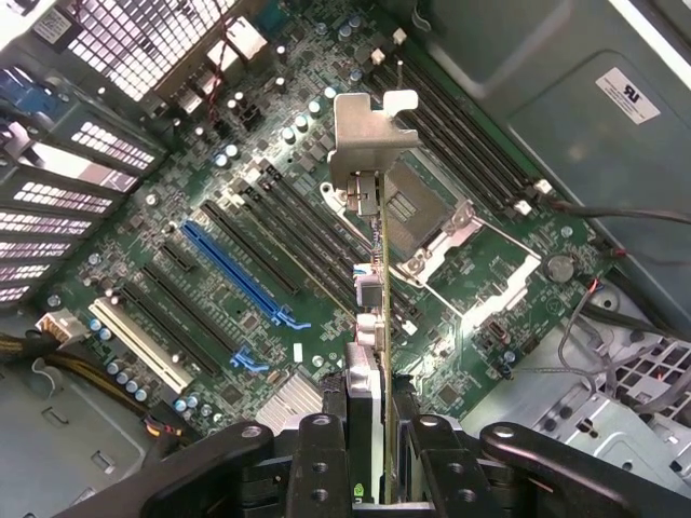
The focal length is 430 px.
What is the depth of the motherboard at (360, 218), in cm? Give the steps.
Real size ~ 30.5 cm
Opposite edges: (181, 415), (470, 100)
Size in the image = sqrt((470 - 181)**2 + (415 - 100)**2) = 427 px
Distance from the camera = focal length * real size / size in the image = 430 * 30.5 / 427 = 30.7 cm
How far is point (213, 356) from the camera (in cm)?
30.3
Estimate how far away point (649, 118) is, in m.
0.199
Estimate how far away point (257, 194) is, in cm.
29.3
